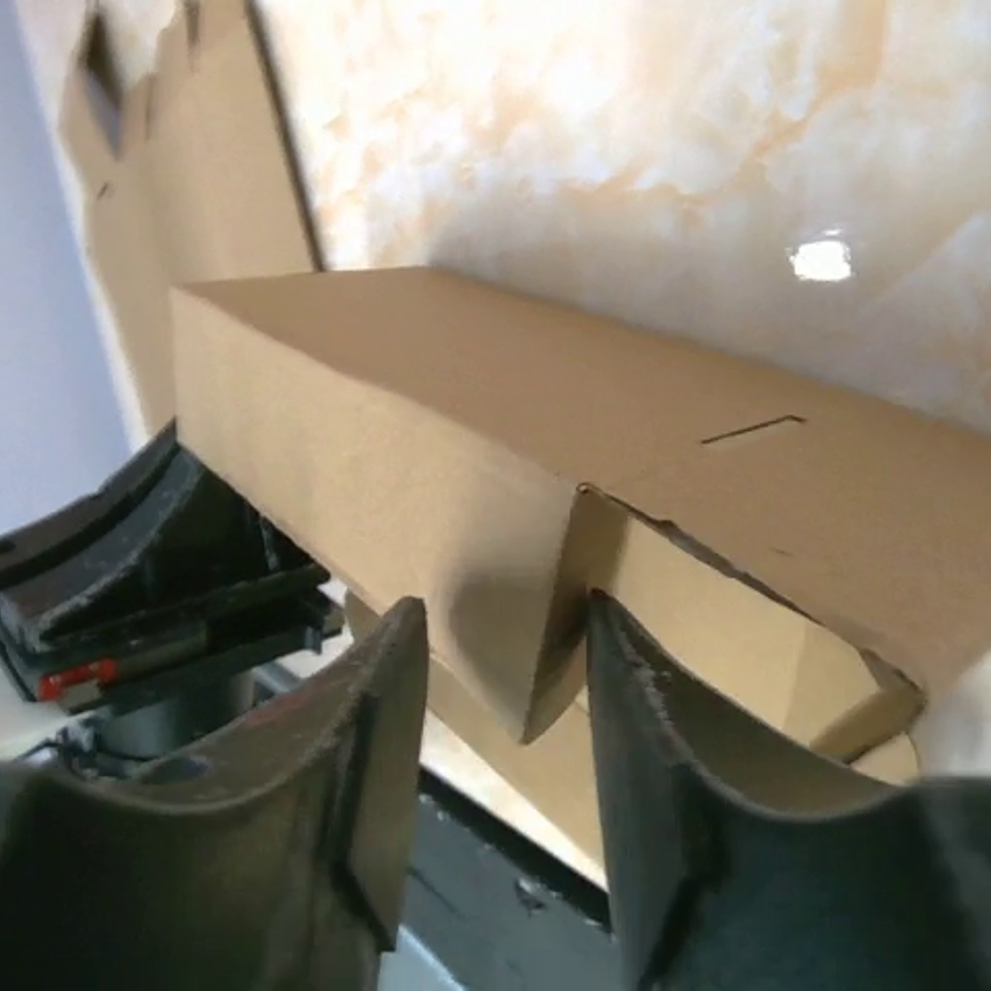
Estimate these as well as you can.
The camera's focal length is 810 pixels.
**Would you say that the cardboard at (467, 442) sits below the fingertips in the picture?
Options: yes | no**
no

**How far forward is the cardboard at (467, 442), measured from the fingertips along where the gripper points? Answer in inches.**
0.8 inches.

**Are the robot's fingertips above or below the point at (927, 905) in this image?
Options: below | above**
above

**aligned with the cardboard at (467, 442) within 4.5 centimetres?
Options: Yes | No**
Yes

